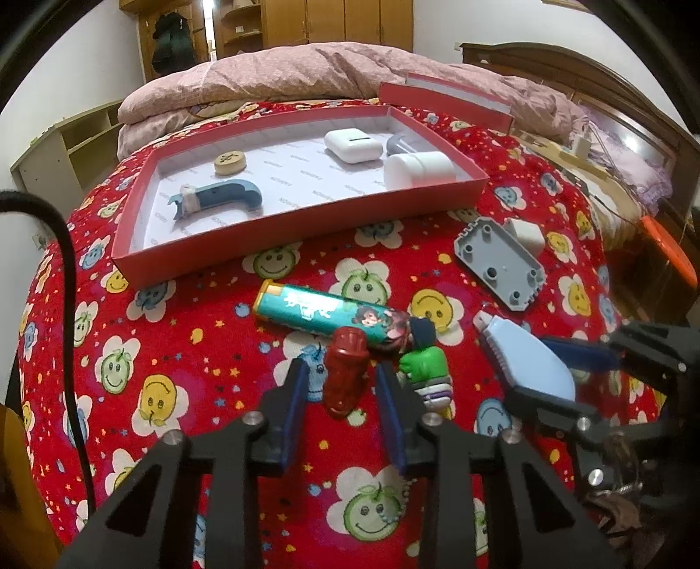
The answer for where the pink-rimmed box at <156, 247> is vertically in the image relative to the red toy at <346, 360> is up.
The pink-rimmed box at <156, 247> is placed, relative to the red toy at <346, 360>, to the left in this shot.
